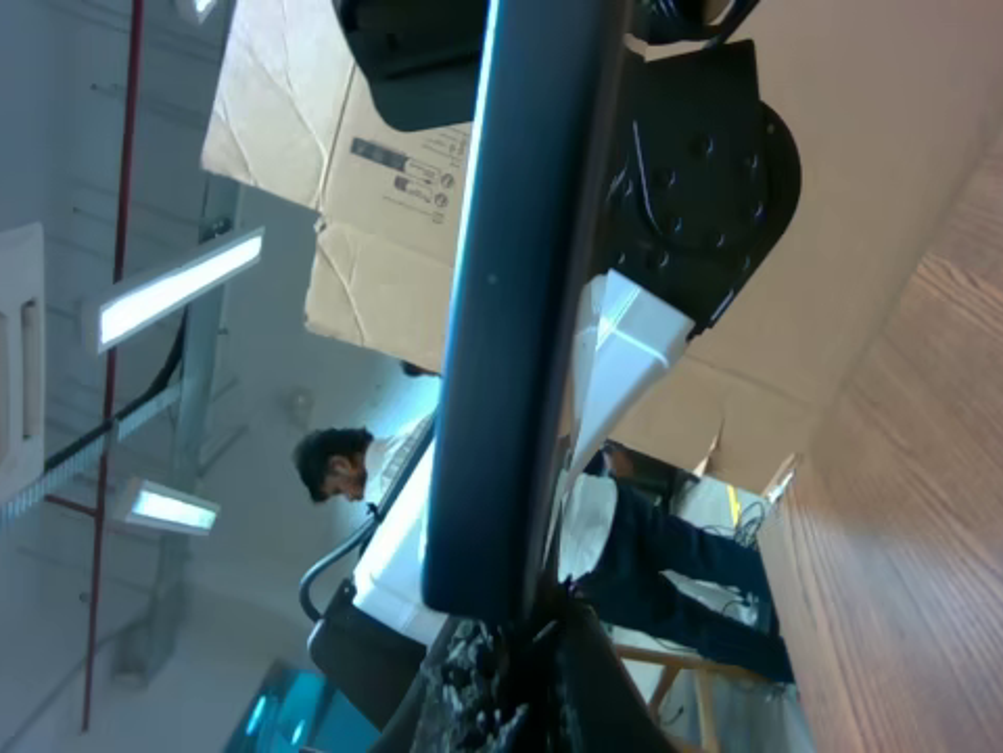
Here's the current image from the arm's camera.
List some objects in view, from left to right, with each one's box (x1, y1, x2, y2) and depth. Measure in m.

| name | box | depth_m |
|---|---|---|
| fluorescent light | [88, 228, 263, 353] | 3.056 |
| fluorescent light | [123, 479, 219, 535] | 3.857 |

